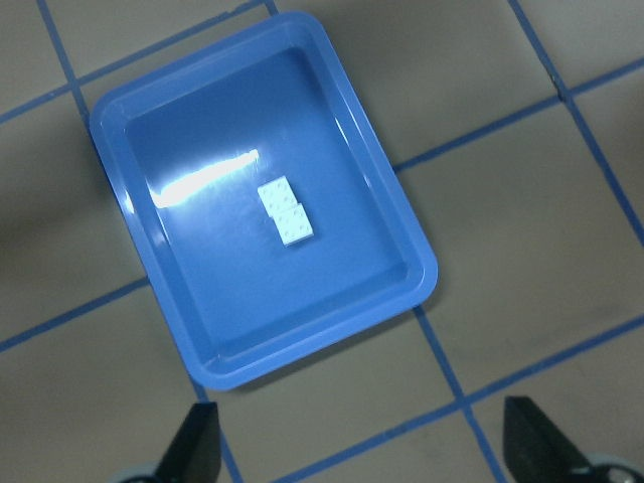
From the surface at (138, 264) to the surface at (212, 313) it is 10 cm.
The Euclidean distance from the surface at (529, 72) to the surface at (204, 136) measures 35 cm.
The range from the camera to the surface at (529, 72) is 49 cm.
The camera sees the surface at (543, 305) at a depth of 47 cm.
